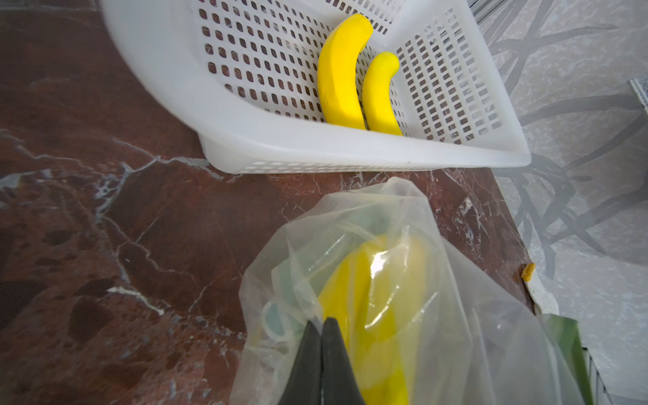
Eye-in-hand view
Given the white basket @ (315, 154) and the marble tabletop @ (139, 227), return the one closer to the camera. the white basket
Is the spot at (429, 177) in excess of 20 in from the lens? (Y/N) N
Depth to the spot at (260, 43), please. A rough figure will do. approximately 20 cm
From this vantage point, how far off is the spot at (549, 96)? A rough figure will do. approximately 47 cm
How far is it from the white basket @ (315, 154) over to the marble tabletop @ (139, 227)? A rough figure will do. approximately 11 cm
